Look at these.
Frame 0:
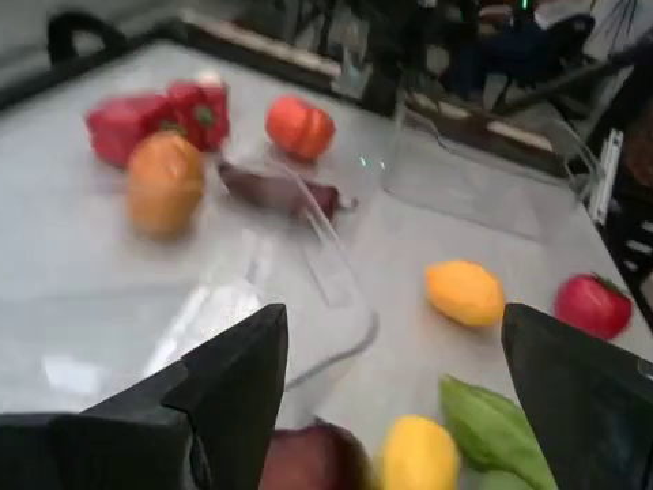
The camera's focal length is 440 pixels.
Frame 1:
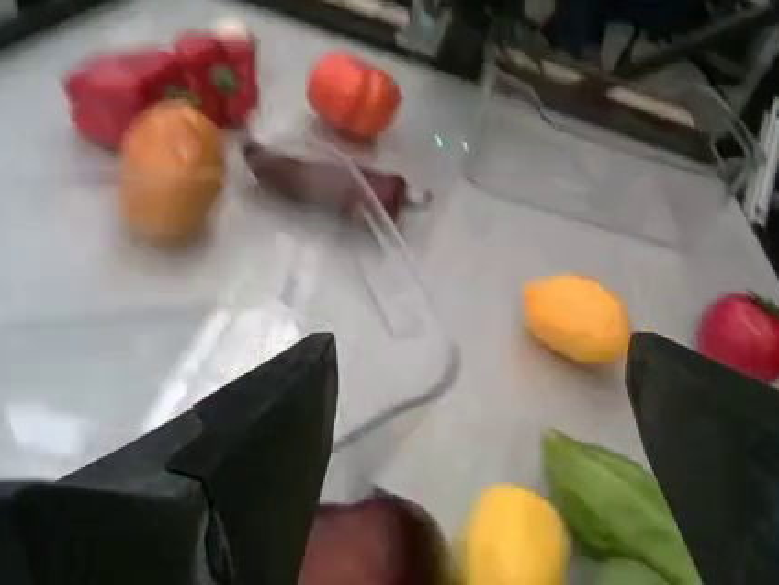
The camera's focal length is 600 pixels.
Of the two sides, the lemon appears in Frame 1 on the right.
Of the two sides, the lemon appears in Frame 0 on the right.
